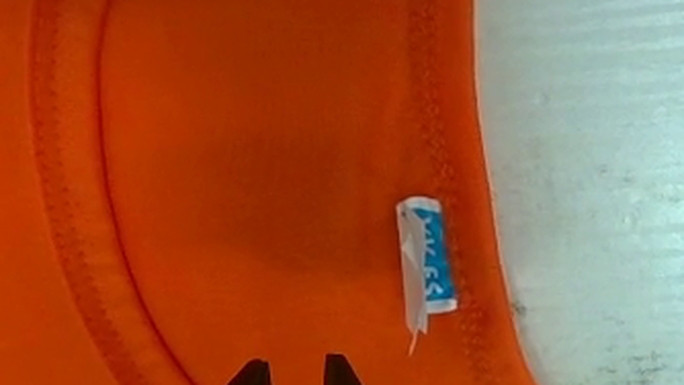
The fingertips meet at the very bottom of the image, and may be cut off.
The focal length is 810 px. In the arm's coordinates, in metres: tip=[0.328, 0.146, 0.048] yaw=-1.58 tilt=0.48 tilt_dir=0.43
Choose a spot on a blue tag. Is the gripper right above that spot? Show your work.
Blue tag: pixel (431, 265)
Where the gripper would land: (329, 305)
Offset right in the image ≈ 0.021 m
Offset up in the image ≈ 0.011 m
Image right, in the arm's axes = (cos(yaw), sin(yaw)) = (cos(-1.58), sin(-1.58)) = (-0.009, -1.000)
Image up, in the arm's axes = (-sin(yaw), cos(yaw)) = (1.000, -0.009)
Move = offset right · image right + offset up · image up = 0.021 · (-0.009, -1.000) + 0.011 · (1.000, -0.009) = (0.011, -0.021) m
Target = tip + move = (0.328, 0.146) + (0.011, -0.021) = (0.339, 0.125) m
Distance to move = √(0.011² + (-0.021)²) = 0.024 m
Lined up (within 0.02 m)? 0.024 ≥ 0.02, so no
